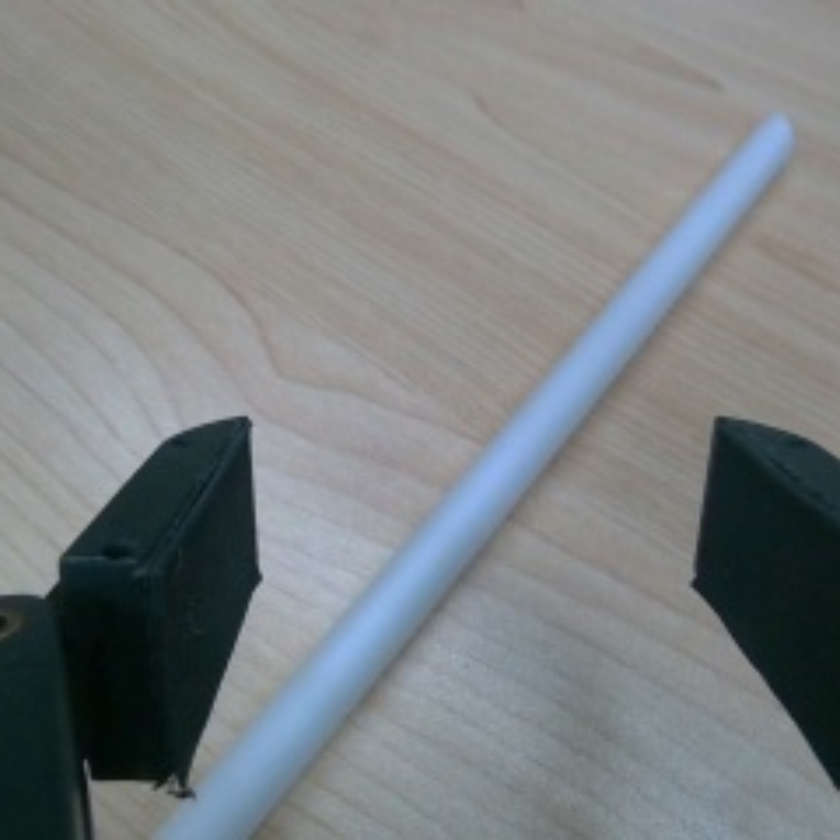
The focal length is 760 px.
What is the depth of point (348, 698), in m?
0.136
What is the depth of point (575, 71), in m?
0.232
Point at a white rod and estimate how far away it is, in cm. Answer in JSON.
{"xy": [243, 789], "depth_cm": 12.8}
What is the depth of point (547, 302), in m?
0.186
